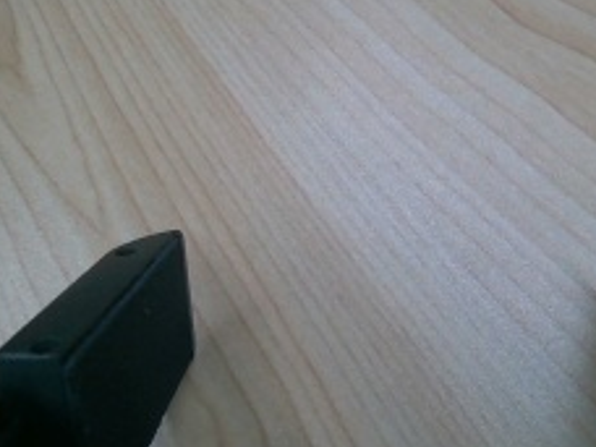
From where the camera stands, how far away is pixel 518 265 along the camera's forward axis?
105mm

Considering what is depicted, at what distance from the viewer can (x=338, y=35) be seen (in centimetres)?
13.8

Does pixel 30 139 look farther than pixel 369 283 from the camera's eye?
Yes

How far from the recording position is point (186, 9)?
5.78 inches

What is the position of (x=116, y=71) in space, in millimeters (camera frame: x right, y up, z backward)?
(-42, 36, -139)

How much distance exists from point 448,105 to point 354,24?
0.033 metres

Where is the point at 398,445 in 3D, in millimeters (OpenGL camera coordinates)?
(17, -37, -93)

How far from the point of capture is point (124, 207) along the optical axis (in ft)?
0.394

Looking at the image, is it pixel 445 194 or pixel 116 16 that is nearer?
pixel 445 194

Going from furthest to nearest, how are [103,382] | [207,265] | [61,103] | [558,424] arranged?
[61,103] > [207,265] > [558,424] > [103,382]

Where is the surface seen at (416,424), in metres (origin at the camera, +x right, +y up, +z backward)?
(0.020, -0.034, -0.094)

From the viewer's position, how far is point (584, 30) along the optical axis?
13.2 cm

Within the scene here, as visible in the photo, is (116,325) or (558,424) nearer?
(116,325)

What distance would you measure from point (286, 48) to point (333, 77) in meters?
0.015

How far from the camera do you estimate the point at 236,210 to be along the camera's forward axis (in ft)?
0.385

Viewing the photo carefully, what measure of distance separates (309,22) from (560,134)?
66mm

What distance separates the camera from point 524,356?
0.318 ft

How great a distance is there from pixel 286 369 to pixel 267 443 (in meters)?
0.012

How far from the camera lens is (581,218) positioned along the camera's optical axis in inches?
4.27

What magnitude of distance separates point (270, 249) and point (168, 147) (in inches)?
1.34

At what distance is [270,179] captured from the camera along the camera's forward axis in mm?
120

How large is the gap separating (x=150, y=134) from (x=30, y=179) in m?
0.026

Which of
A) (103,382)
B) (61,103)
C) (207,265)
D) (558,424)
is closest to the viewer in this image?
(103,382)
